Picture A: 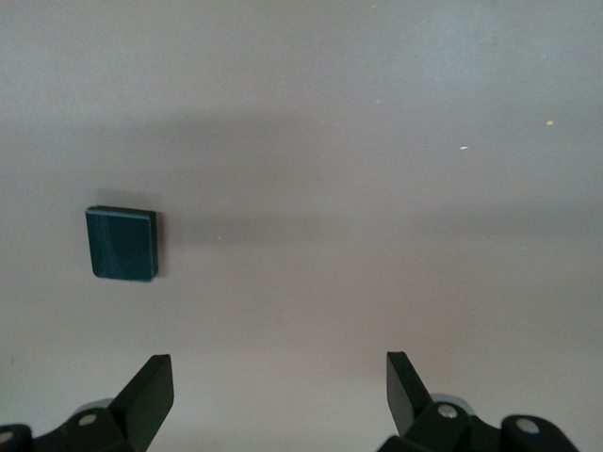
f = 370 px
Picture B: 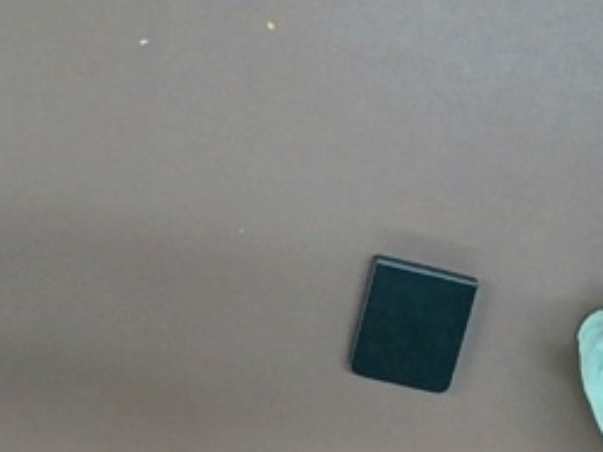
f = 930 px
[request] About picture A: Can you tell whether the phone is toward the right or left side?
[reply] Left
